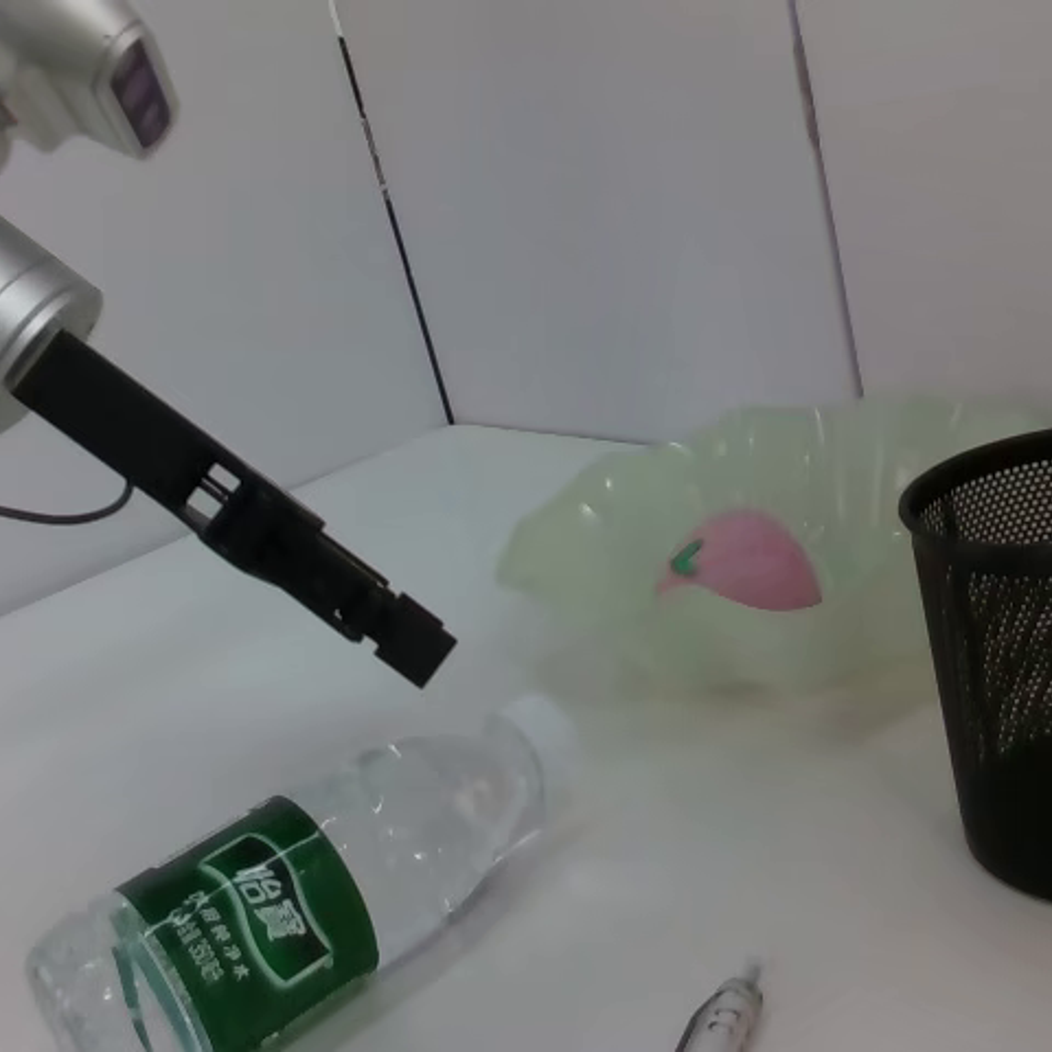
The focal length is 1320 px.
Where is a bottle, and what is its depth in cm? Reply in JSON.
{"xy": [231, 941], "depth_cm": 35.9}
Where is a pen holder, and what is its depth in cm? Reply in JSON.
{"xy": [1024, 524], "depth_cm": 38.2}
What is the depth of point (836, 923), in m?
0.366
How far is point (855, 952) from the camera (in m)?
0.354
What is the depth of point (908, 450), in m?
0.570
